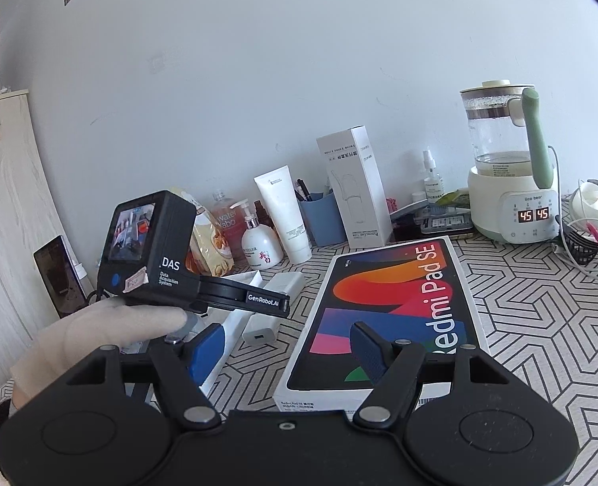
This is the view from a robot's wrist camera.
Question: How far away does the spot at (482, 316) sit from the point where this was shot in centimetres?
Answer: 27.3 centimeters

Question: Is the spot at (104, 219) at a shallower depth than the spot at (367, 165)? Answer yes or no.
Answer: no

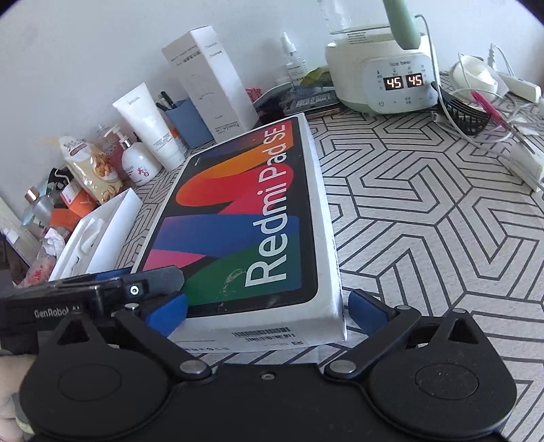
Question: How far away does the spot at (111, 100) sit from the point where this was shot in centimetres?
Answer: 47.3 centimeters

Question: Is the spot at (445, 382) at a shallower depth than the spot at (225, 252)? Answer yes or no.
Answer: yes

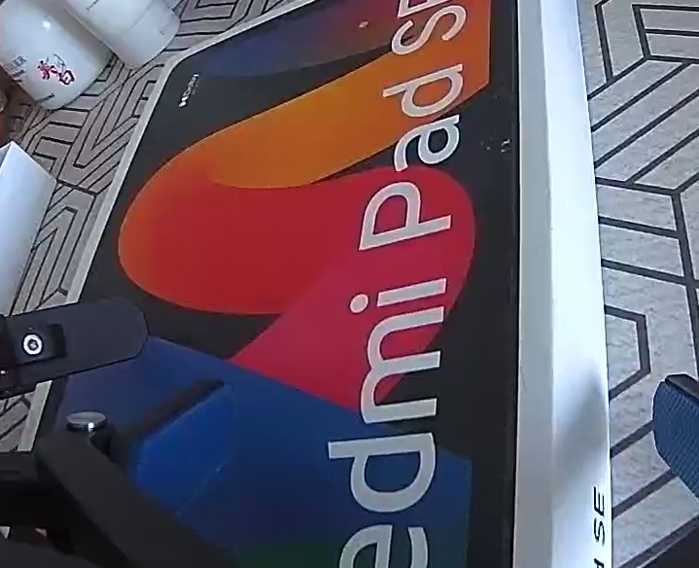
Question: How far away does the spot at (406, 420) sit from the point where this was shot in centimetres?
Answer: 14.8 centimeters

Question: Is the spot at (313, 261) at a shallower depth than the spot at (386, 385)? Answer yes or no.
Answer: no

